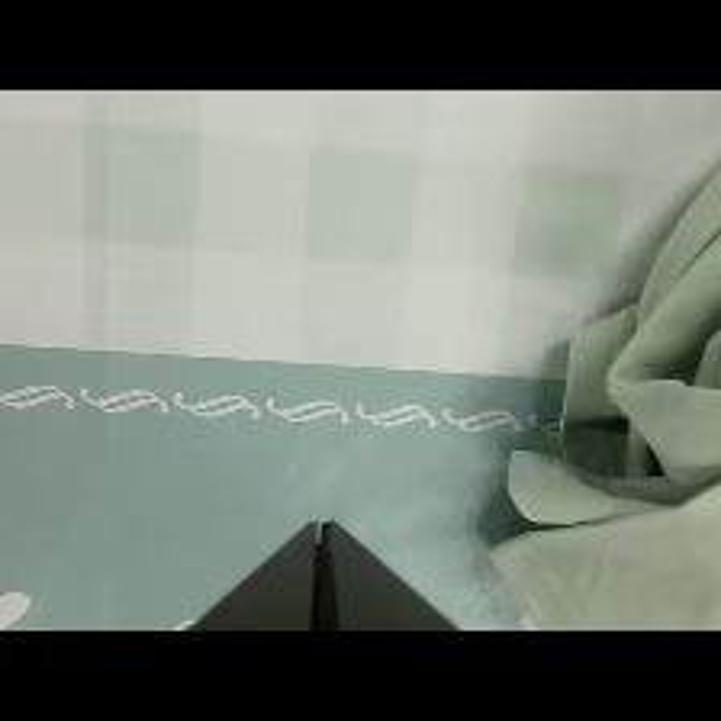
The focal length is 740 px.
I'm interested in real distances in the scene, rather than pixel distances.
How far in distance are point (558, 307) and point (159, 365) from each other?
0.165 meters

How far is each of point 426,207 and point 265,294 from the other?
0.235 ft

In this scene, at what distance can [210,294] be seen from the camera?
0.952 ft

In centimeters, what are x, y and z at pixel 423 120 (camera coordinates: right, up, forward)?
(4.2, 10.6, 27.9)

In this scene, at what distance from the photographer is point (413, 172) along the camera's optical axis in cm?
28.4

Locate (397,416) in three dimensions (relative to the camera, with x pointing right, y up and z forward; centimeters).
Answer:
(3.5, -0.7, 31.0)

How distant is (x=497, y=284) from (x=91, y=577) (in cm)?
20.9

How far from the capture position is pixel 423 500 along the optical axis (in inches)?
12.52

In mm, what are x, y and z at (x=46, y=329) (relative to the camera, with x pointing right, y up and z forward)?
(-104, 27, 287)

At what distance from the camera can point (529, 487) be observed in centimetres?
30.8

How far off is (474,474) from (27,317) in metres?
0.194

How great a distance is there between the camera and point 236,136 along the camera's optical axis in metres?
0.275

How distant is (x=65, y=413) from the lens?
29.6 centimetres

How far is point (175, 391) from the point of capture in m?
0.299

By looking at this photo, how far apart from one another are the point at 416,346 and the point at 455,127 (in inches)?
3.36

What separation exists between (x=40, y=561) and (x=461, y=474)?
0.182 m

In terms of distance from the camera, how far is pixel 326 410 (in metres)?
0.306

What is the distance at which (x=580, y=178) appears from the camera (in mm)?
291
